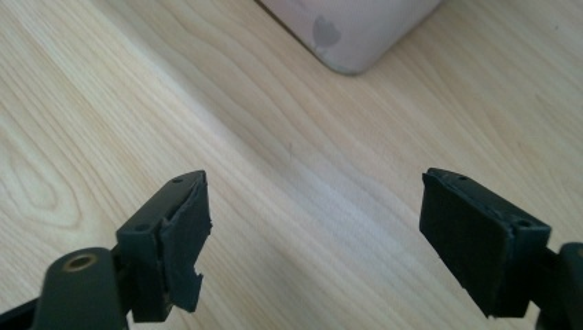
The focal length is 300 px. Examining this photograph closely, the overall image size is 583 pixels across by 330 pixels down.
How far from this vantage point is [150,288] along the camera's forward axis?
6.5 cm

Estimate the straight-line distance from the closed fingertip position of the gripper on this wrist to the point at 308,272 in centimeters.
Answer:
5.9

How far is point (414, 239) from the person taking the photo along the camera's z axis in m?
0.169

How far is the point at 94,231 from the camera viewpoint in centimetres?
13.4

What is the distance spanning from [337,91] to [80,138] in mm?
145

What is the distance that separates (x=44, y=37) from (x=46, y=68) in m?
0.019

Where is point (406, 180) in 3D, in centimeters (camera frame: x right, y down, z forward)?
(7.0, 0.9, 18.0)

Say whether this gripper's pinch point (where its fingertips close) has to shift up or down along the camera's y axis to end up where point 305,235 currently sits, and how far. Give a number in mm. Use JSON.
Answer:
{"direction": "down", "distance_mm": 28}

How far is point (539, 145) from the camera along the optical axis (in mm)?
217

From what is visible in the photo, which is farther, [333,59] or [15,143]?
[333,59]

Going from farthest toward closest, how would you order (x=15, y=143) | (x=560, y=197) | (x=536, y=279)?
(x=560, y=197)
(x=15, y=143)
(x=536, y=279)

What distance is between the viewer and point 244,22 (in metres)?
0.191

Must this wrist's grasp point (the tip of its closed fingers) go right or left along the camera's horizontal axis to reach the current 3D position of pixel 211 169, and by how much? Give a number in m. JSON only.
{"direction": "left", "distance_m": 0.050}

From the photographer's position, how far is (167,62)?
0.169 meters

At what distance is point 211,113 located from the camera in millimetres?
166

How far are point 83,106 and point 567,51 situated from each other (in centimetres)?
37.4

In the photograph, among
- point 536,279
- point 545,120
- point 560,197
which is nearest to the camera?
point 536,279

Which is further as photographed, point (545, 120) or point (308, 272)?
point (545, 120)

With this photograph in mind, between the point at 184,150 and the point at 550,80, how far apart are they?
291 mm

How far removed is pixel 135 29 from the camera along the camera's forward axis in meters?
0.172

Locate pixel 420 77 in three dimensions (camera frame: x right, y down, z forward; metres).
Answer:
(0.092, -0.063, 0.211)

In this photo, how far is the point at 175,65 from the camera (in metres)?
0.170

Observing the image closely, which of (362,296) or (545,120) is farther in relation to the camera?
(545,120)

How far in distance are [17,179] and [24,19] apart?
3.53 inches

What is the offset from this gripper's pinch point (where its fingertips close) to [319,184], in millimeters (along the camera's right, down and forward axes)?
(7, 2, 54)

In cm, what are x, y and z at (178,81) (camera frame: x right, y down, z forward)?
(-6.3, -4.7, 16.7)

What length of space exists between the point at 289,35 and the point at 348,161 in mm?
93
